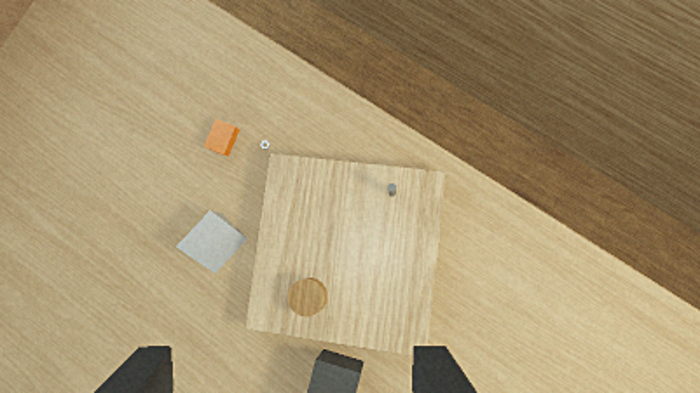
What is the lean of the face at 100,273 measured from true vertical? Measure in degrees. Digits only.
90
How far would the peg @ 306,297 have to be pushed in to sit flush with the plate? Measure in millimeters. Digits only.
25
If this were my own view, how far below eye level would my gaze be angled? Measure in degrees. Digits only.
82
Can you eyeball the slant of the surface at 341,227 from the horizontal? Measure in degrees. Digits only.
0
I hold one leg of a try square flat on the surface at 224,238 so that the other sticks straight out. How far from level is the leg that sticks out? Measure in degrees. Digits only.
49
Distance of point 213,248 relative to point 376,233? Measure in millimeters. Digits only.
194
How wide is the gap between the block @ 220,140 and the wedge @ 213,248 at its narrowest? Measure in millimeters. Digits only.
70
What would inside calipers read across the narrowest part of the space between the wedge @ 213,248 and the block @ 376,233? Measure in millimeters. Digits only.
22
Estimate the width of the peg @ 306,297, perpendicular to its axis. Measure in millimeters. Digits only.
39
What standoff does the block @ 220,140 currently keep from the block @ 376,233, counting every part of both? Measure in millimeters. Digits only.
59
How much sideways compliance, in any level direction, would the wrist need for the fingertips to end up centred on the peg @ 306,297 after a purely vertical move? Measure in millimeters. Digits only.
64
